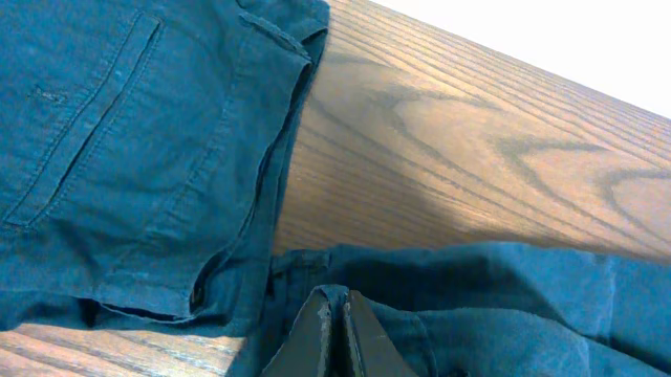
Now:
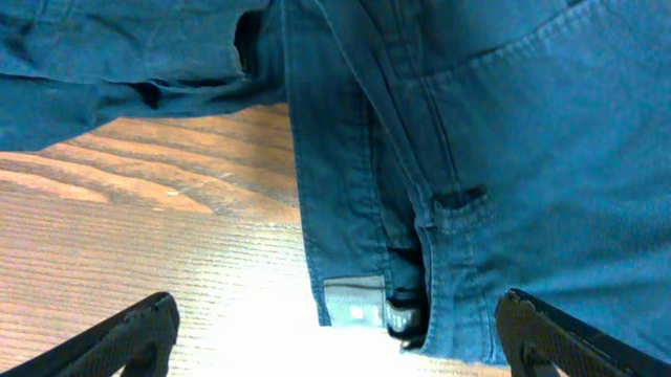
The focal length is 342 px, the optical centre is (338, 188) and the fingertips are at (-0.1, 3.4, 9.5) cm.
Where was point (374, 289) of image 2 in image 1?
out of view
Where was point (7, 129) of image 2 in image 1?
out of view
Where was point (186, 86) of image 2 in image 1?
[131, 313]
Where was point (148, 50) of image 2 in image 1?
[103, 282]
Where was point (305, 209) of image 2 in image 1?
out of view
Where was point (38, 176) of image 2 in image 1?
out of view
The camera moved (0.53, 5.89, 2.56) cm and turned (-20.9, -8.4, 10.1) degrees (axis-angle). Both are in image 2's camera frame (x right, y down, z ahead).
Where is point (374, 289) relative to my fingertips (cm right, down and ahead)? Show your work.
In image 1: out of view, so can't triangulate
Depth by eye ≈ 18.4 cm
Right of the camera = (x − centre x) × depth ÷ focal length = (374 − 338) × 18.4 ÷ 342 = 1.9 cm
Down from the camera = (y − centre y) × depth ÷ focal length = (289 − 188) × 18.4 ÷ 342 = 5.4 cm
From the fingertips = (right, down, depth) − fingertips = (1.9, 5.4, 18.4) − (-0.1, 3.4, 9.5) = (2.0, 2.0, 8.9) cm
Would closing now pinch that exact spot? no
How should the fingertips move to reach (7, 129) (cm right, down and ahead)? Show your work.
In image 1: out of view, so can't triangulate
Depth by eye ≈ 16.1 cm
Right of the camera ≈ -15.8 cm
Down from the camera ≈ -2.8 cm
From the fingertips = (right, down, depth) − fingertips = (-15.8, -2.8, 16.1) − (-0.1, 3.4, 9.5) = (-15.7, -6.2, 6.6) cm
Would closing now pinch that exact spot? no
